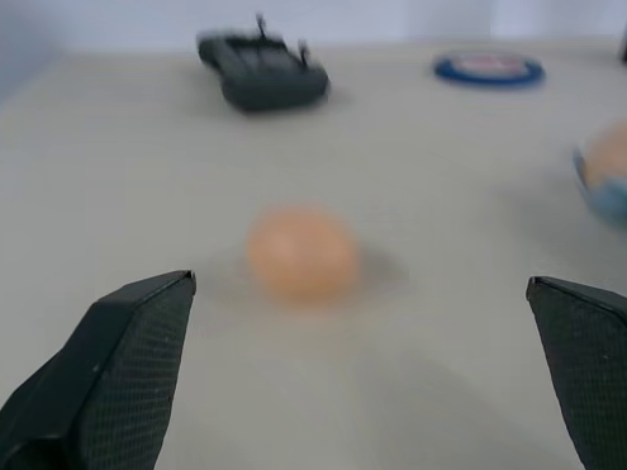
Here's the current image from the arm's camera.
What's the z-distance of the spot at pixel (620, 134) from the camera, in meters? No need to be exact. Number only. 0.27
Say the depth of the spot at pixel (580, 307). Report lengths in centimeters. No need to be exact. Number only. 8
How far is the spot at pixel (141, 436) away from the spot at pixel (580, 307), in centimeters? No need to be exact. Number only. 7
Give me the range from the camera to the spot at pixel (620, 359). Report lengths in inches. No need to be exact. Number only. 3
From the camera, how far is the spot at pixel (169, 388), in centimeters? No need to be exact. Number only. 9
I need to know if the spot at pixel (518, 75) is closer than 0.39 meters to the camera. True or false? False.
